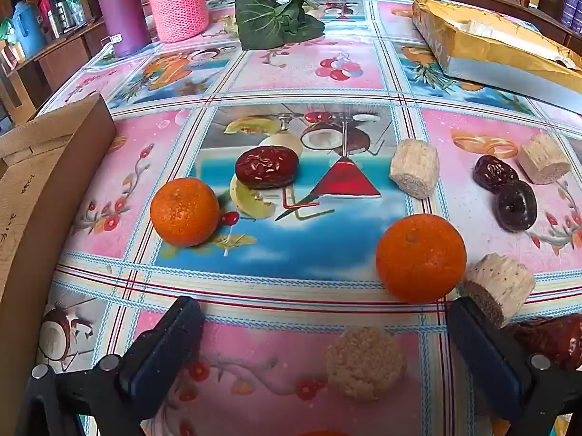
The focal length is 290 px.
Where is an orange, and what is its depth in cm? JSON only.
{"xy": [420, 252], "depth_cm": 10.0}
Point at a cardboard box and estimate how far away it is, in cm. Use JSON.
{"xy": [481, 46], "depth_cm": 19.4}
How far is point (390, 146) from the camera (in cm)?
17.2
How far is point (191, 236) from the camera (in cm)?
12.0
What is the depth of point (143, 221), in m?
0.140
